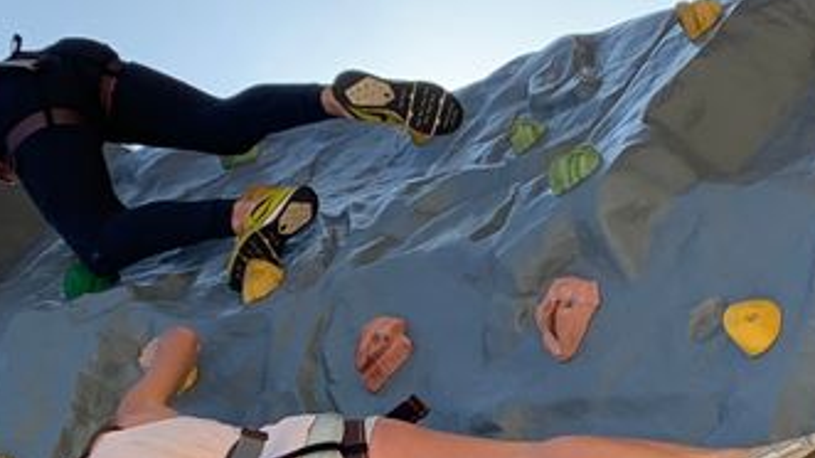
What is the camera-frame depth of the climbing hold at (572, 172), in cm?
356.2
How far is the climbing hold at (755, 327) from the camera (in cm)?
315.0
